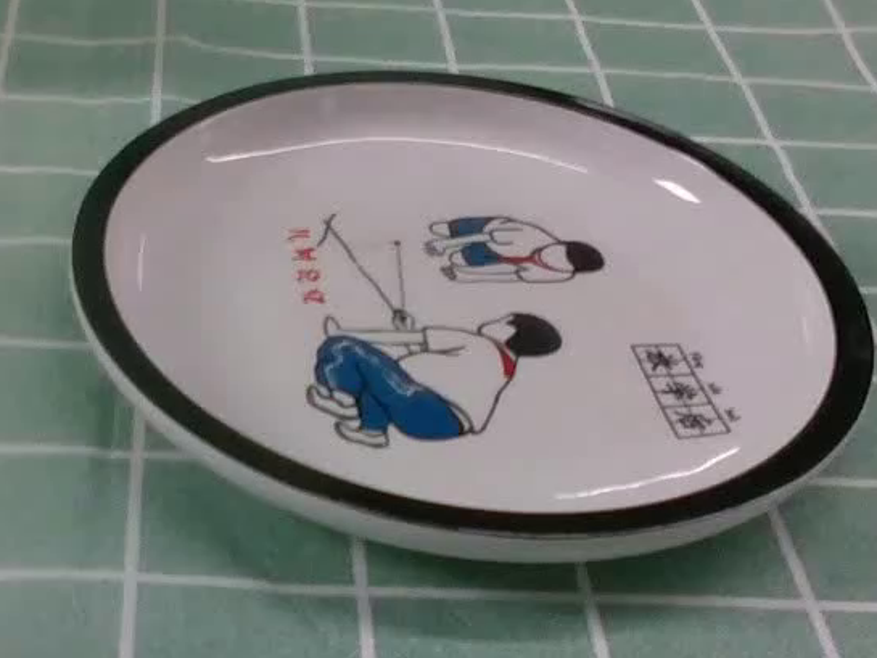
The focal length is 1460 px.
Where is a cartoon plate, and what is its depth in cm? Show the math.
Location: (473, 301)
Endpoints: (70, 257), (870, 378)
Apparent size = √((870 - 70)² + (378 - 257)²) = 809 px
Actual size ≈ 19.0 cm
Distance = focal length · actual size / apparent size = 1460 · 19.0 / 809 = 34.3 cm
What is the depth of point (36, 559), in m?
0.30
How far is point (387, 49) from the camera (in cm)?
49.2
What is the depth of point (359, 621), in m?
0.30
